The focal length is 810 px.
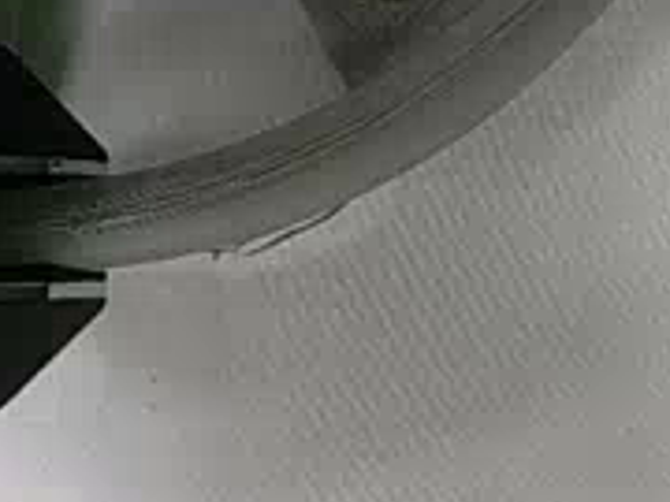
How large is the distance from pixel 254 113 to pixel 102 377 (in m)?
0.07

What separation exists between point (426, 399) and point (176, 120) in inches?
3.32

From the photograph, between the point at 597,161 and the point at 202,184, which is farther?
the point at 597,161

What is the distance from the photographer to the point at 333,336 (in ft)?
0.60

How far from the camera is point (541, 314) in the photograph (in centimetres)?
17.7

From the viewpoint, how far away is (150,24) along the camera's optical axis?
18.5 cm

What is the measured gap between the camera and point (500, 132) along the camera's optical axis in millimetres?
179

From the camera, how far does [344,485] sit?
7.23 inches

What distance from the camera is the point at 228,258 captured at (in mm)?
188

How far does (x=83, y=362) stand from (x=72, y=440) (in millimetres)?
18

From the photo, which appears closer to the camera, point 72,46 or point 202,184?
point 202,184

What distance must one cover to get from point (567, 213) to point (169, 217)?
8.9cm

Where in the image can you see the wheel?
(455, 53)

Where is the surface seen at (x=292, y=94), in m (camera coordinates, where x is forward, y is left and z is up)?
(0.177, 0.009, 0.034)

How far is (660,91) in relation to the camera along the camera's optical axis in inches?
6.83

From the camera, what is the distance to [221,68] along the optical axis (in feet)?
0.60

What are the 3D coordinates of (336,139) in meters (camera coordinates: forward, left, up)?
(0.133, -0.001, 0.018)
